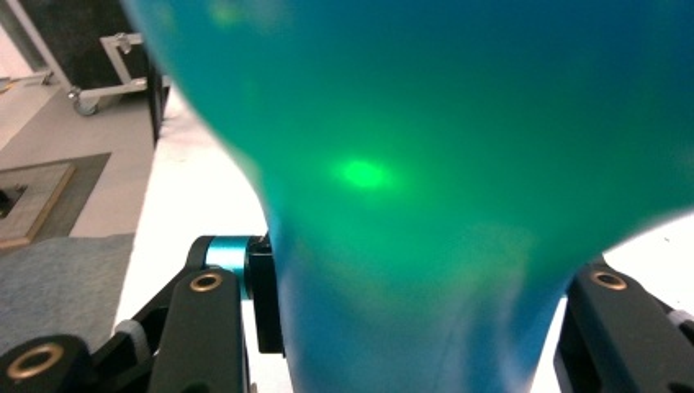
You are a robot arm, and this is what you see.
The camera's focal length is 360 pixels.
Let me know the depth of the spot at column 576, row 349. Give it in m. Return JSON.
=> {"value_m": 0.066}
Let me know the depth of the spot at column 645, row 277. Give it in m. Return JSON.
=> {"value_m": 0.177}
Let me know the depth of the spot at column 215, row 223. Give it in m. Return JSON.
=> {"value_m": 0.225}
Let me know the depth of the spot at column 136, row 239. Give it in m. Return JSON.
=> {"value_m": 0.219}
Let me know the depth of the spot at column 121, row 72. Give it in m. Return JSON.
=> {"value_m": 1.585}
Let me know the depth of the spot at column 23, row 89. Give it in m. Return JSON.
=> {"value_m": 2.022}
